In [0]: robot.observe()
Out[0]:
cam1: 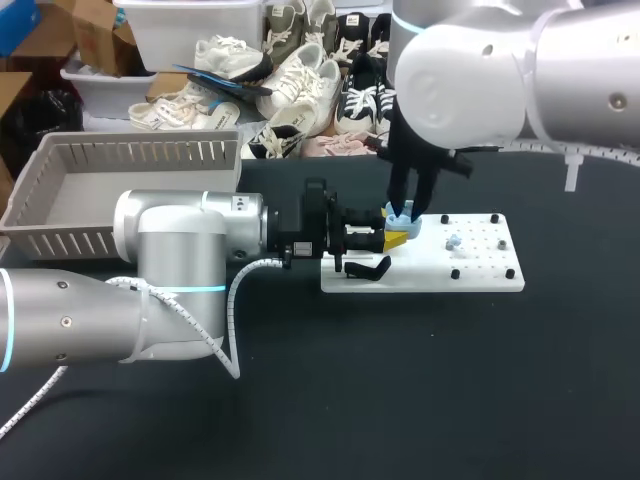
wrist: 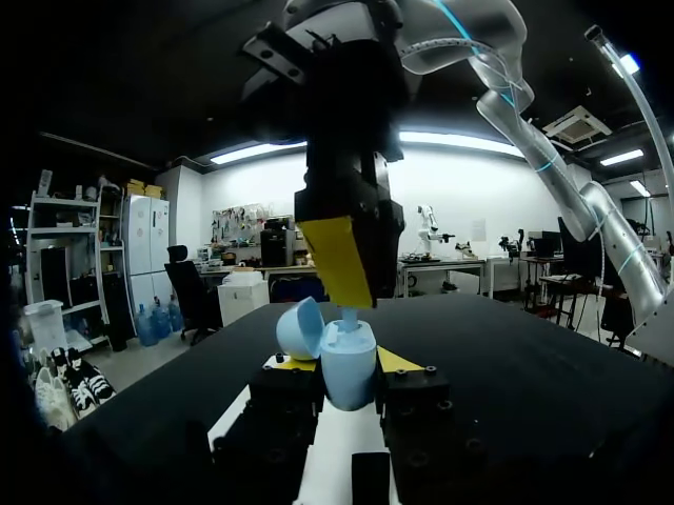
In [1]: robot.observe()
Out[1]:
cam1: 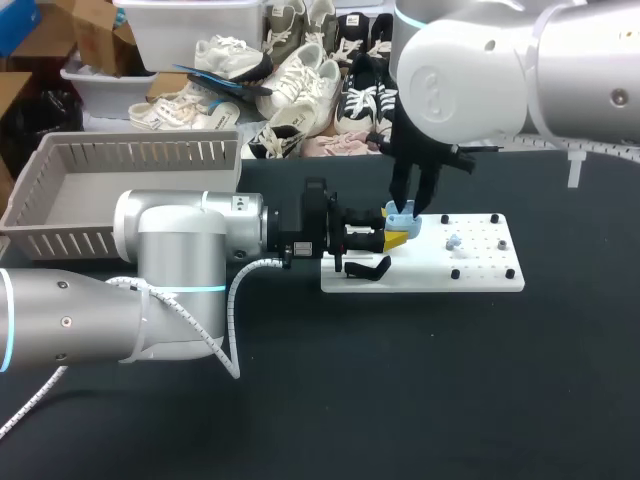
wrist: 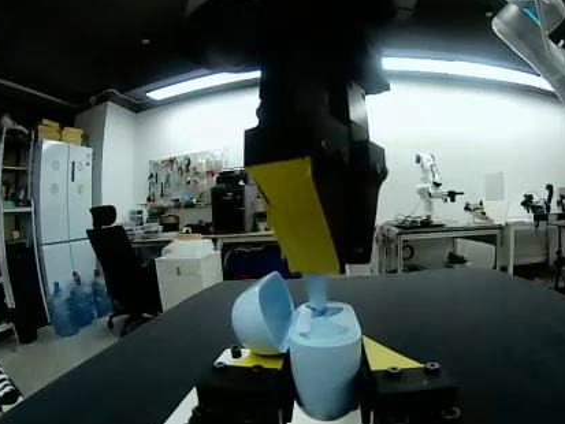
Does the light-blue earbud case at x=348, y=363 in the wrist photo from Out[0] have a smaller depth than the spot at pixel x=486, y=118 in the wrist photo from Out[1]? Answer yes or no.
yes
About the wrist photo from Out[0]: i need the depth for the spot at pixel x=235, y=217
10.4 feet
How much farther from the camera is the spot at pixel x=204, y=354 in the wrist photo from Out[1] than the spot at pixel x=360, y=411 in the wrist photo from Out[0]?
0.4 feet
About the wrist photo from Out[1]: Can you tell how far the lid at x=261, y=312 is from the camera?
0.3 feet
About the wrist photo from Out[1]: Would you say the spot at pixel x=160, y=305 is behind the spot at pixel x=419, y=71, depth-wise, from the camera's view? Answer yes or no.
no
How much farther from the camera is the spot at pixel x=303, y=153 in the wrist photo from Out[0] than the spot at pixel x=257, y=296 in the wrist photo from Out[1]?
9.8 feet
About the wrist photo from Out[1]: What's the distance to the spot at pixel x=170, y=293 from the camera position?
7.1 feet
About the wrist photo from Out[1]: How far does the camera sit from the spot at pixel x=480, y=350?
0.7 feet
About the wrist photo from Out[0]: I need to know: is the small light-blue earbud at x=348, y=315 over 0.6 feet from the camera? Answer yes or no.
no
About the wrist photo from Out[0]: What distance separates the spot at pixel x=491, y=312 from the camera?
1.4 feet
